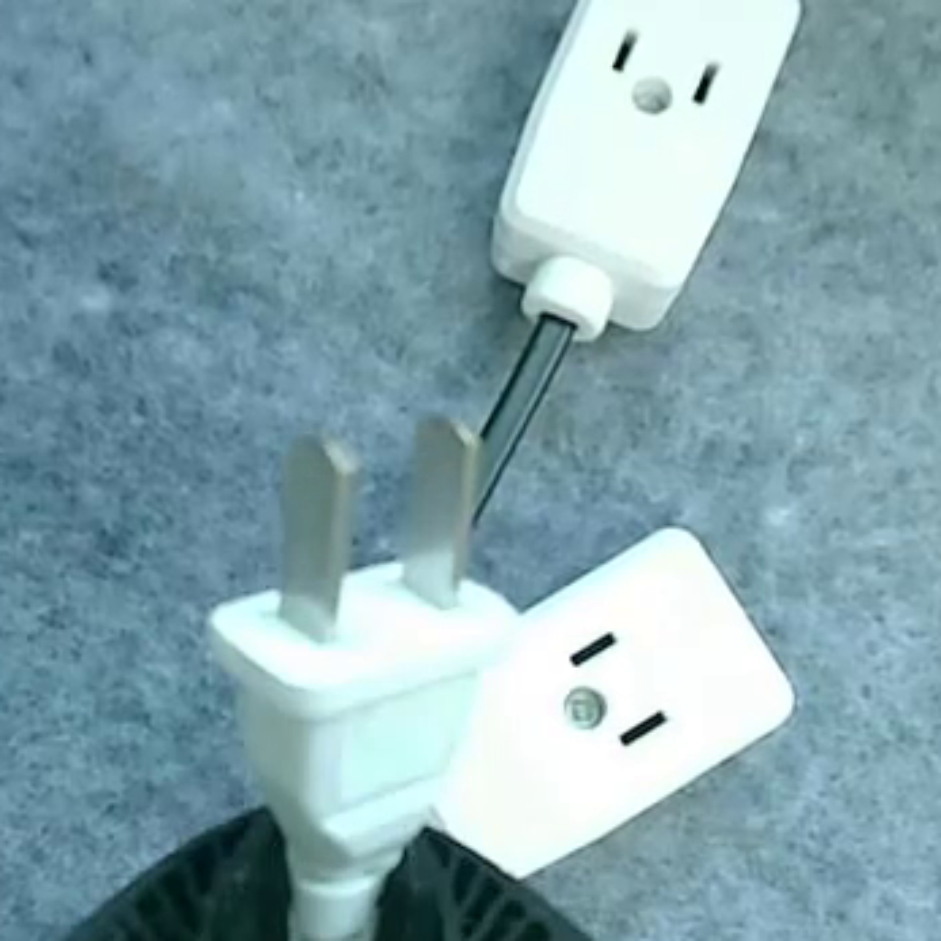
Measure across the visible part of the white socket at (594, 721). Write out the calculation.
Real size ≈ 2.9 cm
Endpoints: (526, 611), (648, 806)
Size in the image = √((648 − 526)² + (806 − 611)²) = 230 px
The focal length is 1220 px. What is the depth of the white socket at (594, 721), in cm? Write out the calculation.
Distance from the camera = focal length × real size / size in the image = 1220 × 2.9 / 230 = 15.4 cm
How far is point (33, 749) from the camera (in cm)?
16.6
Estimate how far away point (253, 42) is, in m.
0.181
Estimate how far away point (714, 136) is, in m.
0.164
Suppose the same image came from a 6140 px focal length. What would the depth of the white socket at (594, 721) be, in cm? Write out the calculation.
Distance from the camera = focal length × real size / size in the image = 6140 × 2.9 / 230 = 77.4 cm
